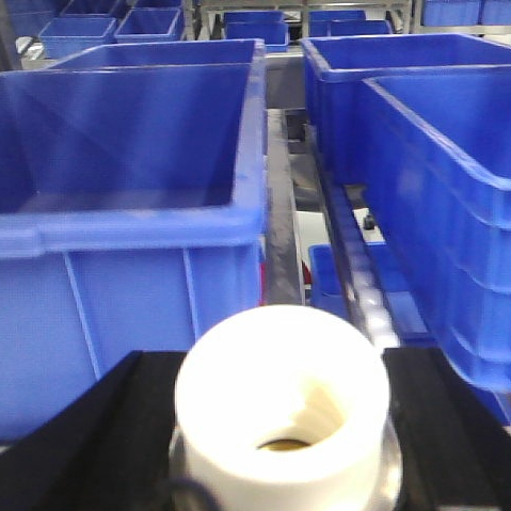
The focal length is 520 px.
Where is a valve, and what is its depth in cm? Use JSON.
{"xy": [280, 411], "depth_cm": 10.2}
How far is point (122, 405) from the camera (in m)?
0.092
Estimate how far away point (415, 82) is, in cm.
68.4
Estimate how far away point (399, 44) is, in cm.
109.1
